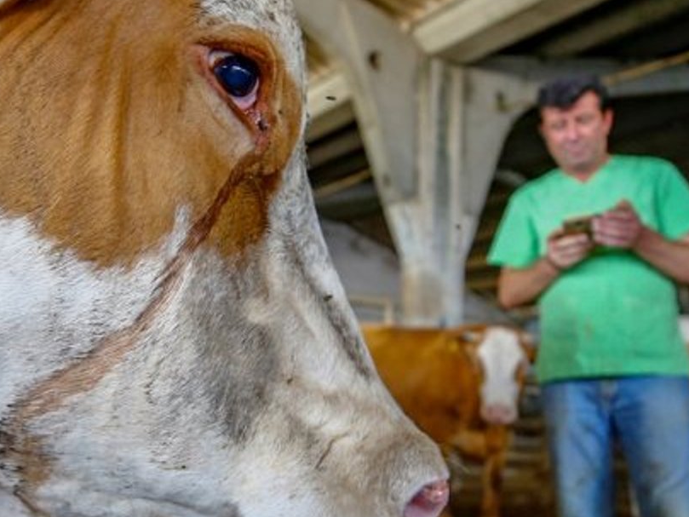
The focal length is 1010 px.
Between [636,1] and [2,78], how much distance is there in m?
6.16

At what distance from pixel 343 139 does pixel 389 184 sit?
2933 mm

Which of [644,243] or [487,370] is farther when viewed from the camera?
[487,370]

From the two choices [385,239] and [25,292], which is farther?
[385,239]

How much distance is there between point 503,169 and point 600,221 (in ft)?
30.1

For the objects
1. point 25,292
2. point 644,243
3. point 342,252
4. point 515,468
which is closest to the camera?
point 25,292

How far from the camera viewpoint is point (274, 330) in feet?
2.88

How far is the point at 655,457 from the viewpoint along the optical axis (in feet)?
7.39

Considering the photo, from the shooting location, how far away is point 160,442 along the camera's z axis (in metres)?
0.80

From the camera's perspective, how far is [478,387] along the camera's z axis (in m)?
6.76

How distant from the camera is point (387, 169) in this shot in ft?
21.1

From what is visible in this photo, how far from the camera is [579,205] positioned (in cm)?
239

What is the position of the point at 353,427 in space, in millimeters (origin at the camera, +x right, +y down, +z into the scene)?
(8, 152, 904)

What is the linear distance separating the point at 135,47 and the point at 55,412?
11.9 inches

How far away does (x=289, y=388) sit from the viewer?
0.88 m

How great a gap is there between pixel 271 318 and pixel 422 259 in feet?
18.2

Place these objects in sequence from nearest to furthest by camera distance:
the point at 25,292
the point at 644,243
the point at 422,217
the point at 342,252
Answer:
the point at 25,292 < the point at 644,243 < the point at 422,217 < the point at 342,252

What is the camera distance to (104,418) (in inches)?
30.9

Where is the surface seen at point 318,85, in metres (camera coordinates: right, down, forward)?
(-0.19, -1.27, 7.37)

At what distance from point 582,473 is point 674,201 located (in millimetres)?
661

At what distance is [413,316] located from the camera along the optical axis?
673 cm

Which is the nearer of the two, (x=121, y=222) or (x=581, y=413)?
(x=121, y=222)

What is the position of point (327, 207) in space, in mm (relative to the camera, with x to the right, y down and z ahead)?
(-233, -698, 13753)
